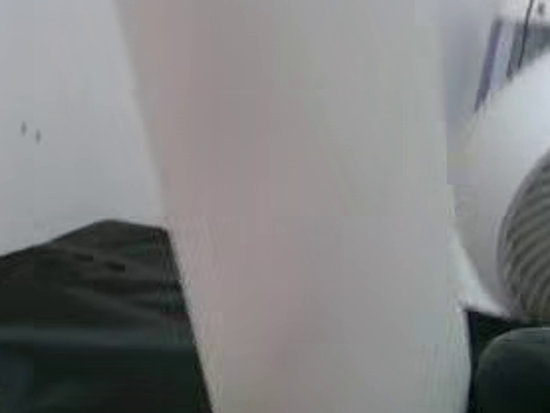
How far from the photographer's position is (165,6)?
7.7cm

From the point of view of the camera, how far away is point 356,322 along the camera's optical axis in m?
0.08

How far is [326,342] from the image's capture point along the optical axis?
8.3cm

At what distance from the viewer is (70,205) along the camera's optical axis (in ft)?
2.70

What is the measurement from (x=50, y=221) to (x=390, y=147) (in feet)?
2.51

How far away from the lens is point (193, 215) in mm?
82

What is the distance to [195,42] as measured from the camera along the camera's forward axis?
77 millimetres

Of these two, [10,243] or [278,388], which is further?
[10,243]

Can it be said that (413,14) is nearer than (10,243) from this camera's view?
Yes

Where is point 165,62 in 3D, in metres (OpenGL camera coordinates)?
(-0.010, 0.013, -0.078)

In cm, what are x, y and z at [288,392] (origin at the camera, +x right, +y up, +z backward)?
(0.1, -1.9, -8.4)

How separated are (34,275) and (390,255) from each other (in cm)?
67.4

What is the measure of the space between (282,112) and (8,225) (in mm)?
741

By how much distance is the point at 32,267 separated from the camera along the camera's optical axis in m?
0.73

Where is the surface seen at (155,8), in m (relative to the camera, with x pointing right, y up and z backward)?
(-0.011, 0.018, -0.077)

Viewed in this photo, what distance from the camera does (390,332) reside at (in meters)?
0.09

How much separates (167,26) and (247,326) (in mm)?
30

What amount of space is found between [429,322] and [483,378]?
0.44 inches

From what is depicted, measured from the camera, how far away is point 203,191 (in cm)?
8.0
